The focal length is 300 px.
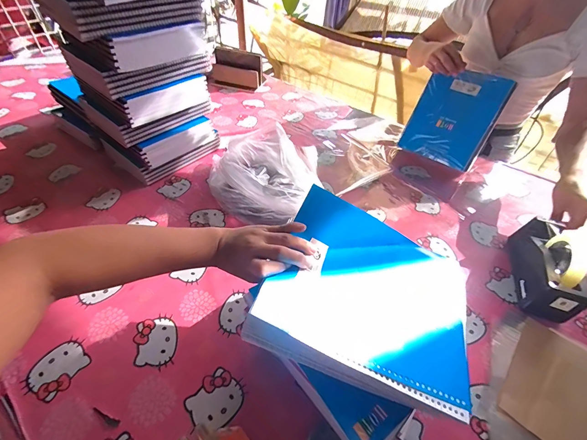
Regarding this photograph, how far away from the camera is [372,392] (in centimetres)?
36.8

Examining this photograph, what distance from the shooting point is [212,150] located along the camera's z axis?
2.932 ft

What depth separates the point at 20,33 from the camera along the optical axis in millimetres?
1302

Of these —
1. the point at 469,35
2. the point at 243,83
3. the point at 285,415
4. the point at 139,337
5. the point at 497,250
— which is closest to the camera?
the point at 285,415

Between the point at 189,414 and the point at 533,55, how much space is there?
1133 mm

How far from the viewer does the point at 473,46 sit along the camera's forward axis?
2.950 ft

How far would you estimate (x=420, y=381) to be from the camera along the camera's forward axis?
31.7 cm

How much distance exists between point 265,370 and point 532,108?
1065 millimetres

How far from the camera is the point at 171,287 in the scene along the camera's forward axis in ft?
1.91

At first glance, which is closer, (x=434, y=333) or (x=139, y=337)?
(x=434, y=333)

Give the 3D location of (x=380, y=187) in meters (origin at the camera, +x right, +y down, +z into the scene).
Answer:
(0.241, -0.089, 0.821)

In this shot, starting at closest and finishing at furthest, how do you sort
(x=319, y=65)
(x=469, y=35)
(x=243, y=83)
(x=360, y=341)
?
1. (x=360, y=341)
2. (x=469, y=35)
3. (x=243, y=83)
4. (x=319, y=65)

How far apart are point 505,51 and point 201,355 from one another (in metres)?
1.07

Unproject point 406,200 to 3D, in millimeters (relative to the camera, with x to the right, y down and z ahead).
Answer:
(305, -53, 798)

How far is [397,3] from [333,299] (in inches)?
64.97

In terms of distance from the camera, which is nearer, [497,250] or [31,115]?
[497,250]

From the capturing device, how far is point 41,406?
0.43 m

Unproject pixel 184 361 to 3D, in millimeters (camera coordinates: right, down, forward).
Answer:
(-178, 233, 487)

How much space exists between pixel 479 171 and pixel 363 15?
1129 mm

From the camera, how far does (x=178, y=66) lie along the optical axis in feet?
2.23

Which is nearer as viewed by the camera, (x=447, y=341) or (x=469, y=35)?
(x=447, y=341)

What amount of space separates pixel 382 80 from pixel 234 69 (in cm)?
84.1

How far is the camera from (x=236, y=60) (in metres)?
1.23
